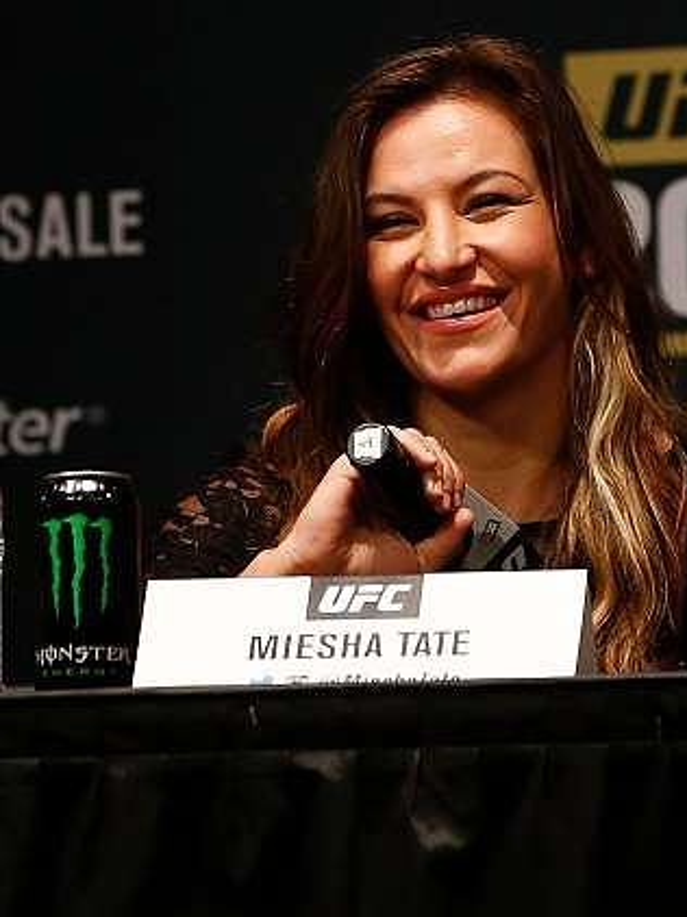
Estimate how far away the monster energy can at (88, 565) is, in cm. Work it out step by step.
Endpoints: (90, 470), (86, 687)
Actual size ≈ 13.4 cm
Size in the image = √((90 - 86)² + (687 - 470)²) = 217 px
Focal length ≈ 9190 px
Depth = focal length × actual size / size in the image = 9190 × 13.4 / 217 = 567.5 cm
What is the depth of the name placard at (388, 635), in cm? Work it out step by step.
Endpoints: (140, 635), (585, 624)
Actual size ≈ 27.0 cm
Size in the image = √((585 - 140)² + (635 - 624)²) = 445 px
Depth = focal length × actual size / size in the image = 9190 × 27.0 / 445 = 557.6 cm
